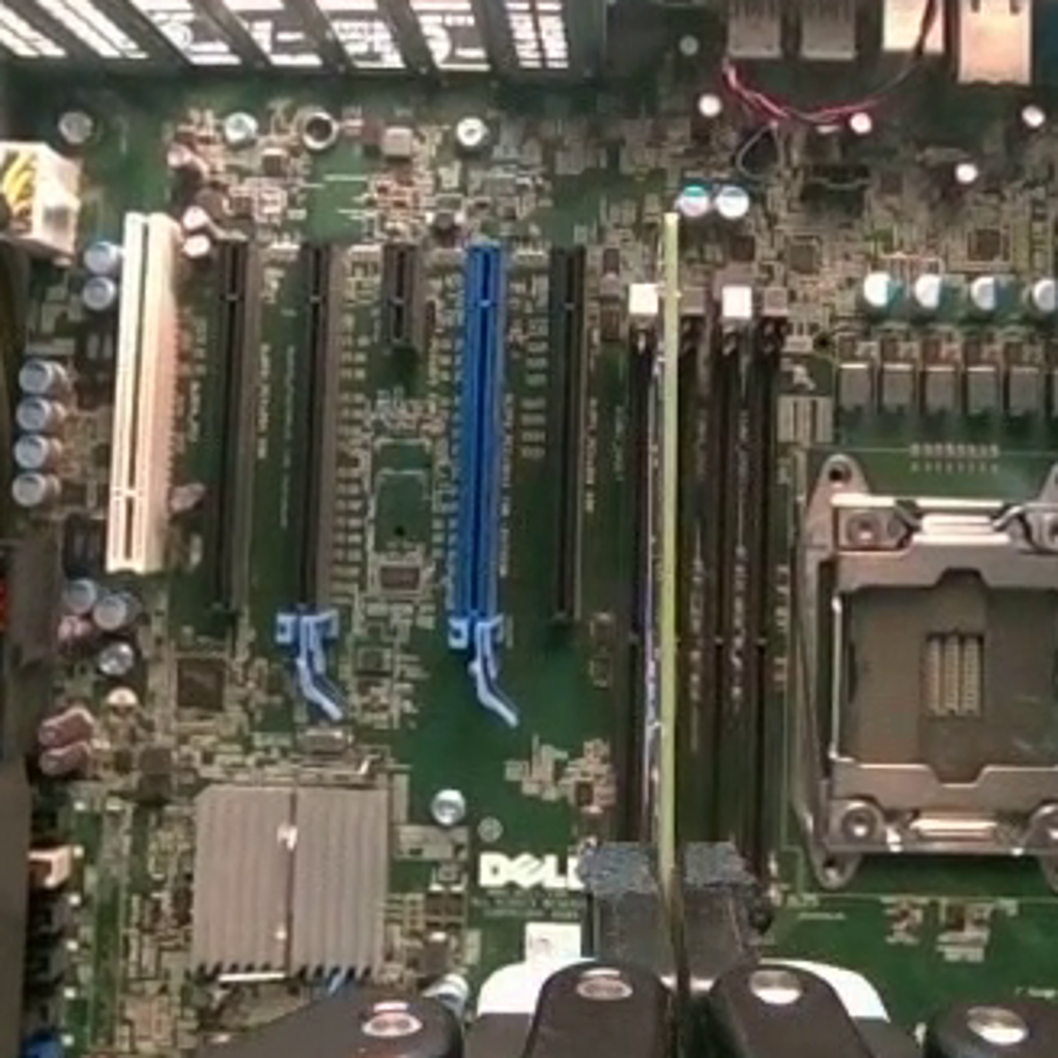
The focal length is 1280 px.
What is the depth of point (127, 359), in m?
0.301
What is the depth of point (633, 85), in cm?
32.0
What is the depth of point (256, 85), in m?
0.321
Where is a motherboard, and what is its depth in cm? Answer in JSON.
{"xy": [382, 185], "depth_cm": 31.9}
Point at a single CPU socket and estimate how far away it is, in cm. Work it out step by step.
Pixel: (943, 669)
Edge pixels: (955, 851), (960, 500)
Span in pixels = √((960 − 955)² + (851 − 500)²) = 351 px
Real span ≈ 8.3 cm
Depth = focal length × real span ÷ span in pixels = 1280 × 8.3 ÷ 351 = 30.3 cm
